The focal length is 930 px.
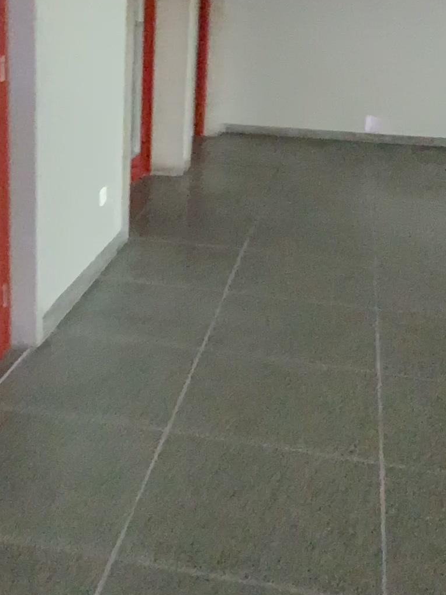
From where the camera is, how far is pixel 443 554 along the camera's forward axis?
8.51 ft

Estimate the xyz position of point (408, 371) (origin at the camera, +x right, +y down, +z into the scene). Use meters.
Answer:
(0.71, 0.28, 3.66)

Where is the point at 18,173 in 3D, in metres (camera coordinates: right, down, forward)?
(-0.76, -0.45, 3.37)

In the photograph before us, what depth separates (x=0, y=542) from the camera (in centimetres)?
249

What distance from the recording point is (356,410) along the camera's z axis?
3.33m

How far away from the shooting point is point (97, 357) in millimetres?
3597

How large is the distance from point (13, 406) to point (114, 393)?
0.36m

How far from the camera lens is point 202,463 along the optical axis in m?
2.93

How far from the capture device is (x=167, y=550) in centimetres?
252

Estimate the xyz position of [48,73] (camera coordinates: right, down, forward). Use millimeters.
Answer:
(-684, -882, 3556)

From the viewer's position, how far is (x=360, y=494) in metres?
2.84

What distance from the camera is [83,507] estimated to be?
105 inches

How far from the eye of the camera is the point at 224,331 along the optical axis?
12.8 ft
